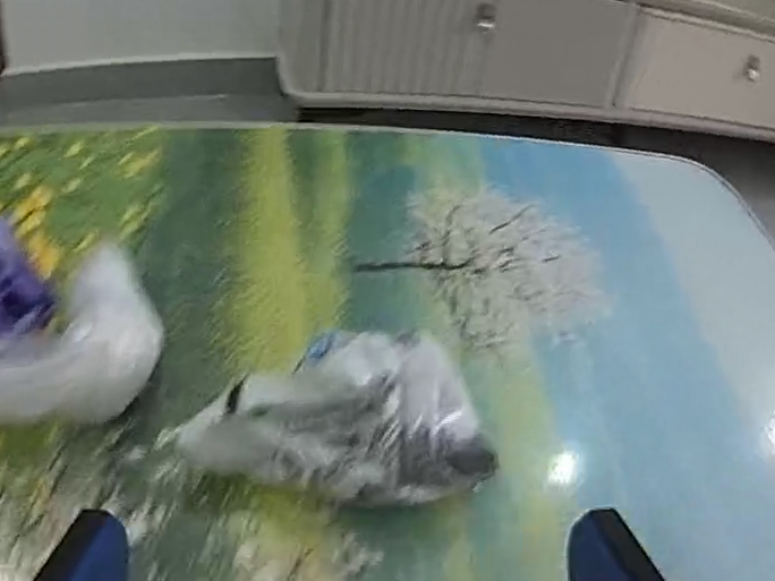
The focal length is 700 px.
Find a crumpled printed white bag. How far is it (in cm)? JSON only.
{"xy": [347, 426], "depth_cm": 19.9}
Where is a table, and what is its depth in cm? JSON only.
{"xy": [699, 304], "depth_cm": 31.0}
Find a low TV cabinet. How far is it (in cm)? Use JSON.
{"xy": [586, 43], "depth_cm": 115.9}
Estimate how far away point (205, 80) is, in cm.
141.4
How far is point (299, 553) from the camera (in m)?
0.205
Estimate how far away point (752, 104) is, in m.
1.294
